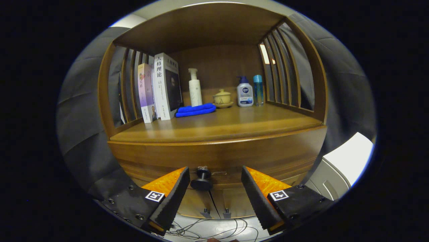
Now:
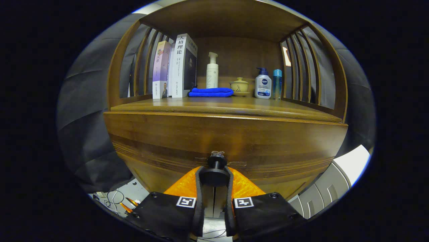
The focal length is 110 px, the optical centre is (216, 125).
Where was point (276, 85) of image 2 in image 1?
[257, 91]
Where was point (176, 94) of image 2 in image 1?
[164, 116]
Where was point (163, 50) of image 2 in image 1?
[144, 74]
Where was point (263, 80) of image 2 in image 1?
[244, 89]
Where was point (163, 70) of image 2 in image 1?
[148, 95]
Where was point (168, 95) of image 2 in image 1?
[157, 117]
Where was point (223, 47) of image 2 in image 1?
[202, 58]
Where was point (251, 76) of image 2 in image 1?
[232, 84]
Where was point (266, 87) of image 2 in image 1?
[248, 95]
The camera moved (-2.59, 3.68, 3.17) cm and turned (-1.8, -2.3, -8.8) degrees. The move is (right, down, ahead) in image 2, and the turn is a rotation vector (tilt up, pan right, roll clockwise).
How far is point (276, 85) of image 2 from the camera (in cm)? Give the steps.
In image 1: (257, 91)
Lens distortion: too large to triangulate
Depth by eye ≈ 34.7 cm
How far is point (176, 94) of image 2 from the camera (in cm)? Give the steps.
In image 1: (164, 116)
Lens distortion: too large to triangulate
Depth by eye ≈ 28.8 cm
